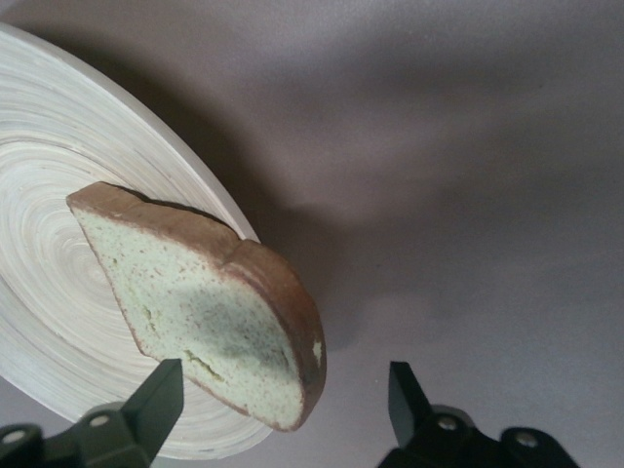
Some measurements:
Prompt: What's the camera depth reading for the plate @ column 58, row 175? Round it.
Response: Roughly 21 cm.

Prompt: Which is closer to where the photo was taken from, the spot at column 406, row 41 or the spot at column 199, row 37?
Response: The spot at column 406, row 41.

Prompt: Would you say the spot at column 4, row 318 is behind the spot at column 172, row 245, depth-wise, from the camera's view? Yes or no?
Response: Yes.

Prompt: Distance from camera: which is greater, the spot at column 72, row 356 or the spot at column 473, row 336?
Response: The spot at column 72, row 356.

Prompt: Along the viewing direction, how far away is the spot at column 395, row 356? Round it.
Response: Roughly 22 cm.

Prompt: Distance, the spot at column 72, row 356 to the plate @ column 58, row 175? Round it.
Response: Roughly 17 cm.

